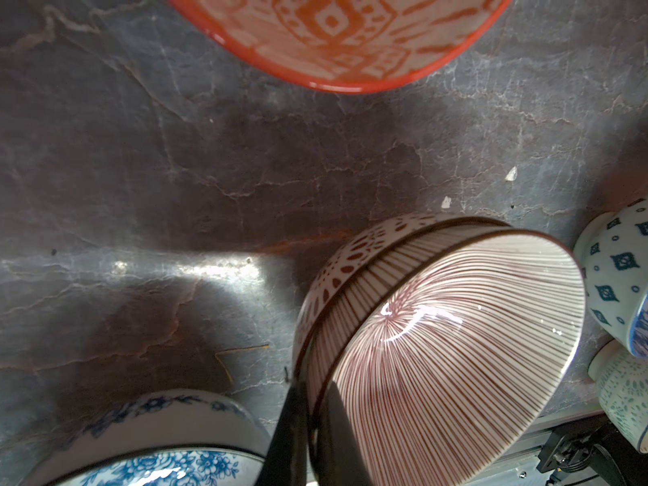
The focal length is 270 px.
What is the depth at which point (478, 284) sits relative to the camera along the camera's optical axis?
0.130 m

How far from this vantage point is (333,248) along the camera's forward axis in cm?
14.8

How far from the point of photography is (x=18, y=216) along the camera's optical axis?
0.096 metres

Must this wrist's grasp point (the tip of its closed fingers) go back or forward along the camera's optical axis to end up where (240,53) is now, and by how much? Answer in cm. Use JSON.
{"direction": "back", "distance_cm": 4.0}

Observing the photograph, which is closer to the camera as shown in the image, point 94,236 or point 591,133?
point 94,236

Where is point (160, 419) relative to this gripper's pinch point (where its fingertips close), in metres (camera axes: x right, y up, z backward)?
(-0.057, -0.011, -0.003)

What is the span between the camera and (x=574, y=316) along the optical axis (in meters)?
0.111

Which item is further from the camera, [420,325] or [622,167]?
[622,167]

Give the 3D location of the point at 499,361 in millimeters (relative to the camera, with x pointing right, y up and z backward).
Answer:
(84, -53, -135)

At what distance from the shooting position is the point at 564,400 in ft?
1.093

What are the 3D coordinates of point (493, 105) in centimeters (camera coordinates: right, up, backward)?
(9.0, 6.9, -15.0)

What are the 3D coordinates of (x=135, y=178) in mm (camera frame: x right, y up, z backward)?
(-75, 24, -105)

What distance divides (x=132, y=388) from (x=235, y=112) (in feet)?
0.450

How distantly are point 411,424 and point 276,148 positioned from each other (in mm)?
138

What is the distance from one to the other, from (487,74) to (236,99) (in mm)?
125

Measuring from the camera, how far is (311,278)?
0.491 feet

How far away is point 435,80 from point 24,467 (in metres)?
0.271

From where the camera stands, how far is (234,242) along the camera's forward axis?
128 millimetres

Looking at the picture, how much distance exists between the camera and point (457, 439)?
131mm

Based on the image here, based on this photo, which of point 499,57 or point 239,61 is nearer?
point 239,61

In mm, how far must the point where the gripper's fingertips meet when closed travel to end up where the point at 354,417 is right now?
45

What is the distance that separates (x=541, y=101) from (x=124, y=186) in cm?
21.7

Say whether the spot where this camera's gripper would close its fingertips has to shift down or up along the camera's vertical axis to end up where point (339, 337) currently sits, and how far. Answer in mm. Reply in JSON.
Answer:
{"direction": "up", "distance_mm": 26}

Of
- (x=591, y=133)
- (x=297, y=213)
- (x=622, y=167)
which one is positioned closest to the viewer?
(x=297, y=213)

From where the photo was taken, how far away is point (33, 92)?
0.282ft

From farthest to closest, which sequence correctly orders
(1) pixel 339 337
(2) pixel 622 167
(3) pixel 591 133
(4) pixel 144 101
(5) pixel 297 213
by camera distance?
(2) pixel 622 167
(3) pixel 591 133
(5) pixel 297 213
(4) pixel 144 101
(1) pixel 339 337

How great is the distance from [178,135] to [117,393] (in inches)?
4.89
